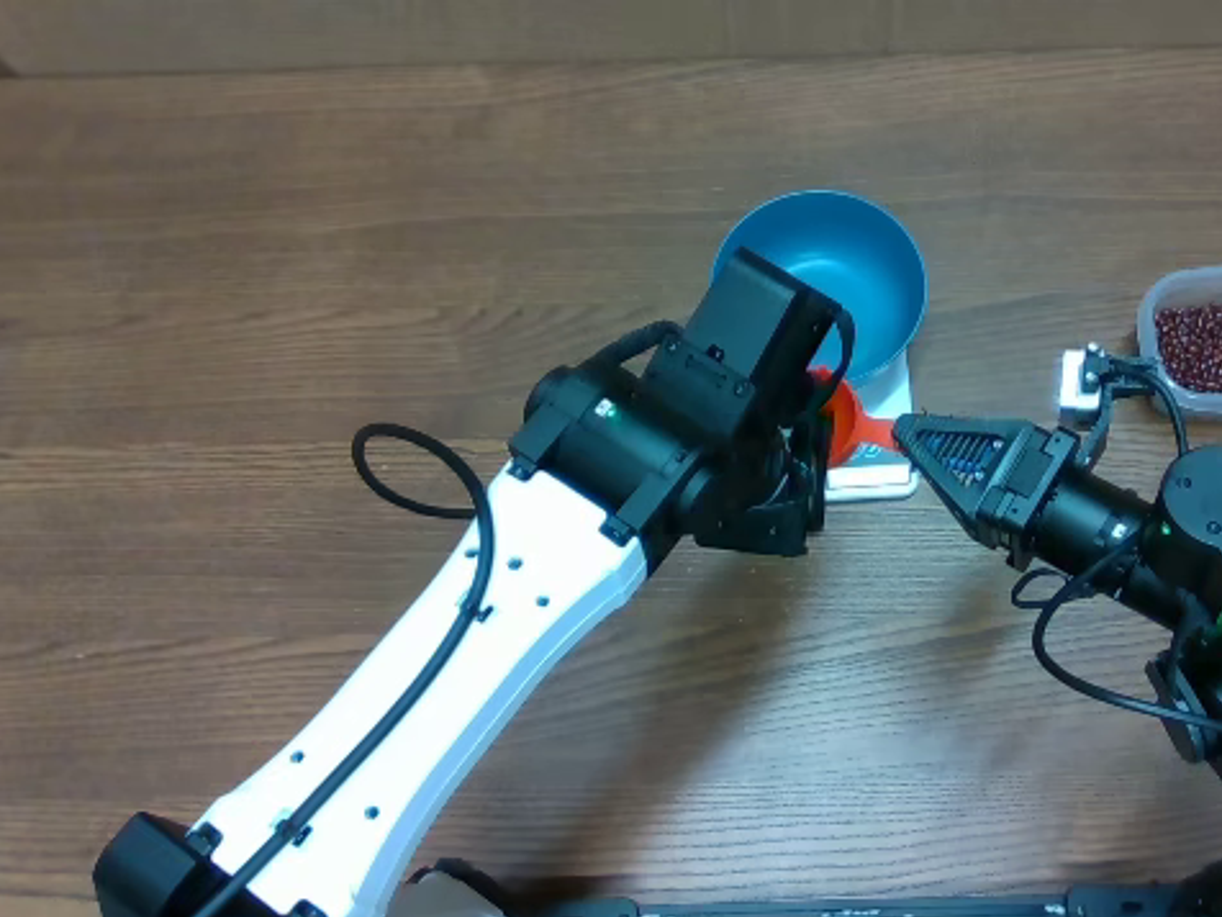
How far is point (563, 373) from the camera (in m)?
0.493
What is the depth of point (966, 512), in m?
0.660
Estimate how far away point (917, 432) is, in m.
0.697
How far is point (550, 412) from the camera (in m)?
0.469
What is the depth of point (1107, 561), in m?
0.633
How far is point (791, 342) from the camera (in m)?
0.536
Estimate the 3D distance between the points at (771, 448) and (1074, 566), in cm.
18.6
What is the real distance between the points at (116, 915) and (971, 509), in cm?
44.1
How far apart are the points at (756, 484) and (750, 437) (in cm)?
2.8
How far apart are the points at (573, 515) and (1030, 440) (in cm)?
30.6
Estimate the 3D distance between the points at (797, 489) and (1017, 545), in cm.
12.5
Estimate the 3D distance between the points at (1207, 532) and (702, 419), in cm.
24.7
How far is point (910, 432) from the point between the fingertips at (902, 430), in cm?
0.7
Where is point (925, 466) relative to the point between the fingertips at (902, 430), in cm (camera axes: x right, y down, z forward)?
1.2, 2.2, -1.8
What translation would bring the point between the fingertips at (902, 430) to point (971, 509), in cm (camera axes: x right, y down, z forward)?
3.4, 4.6, -4.6
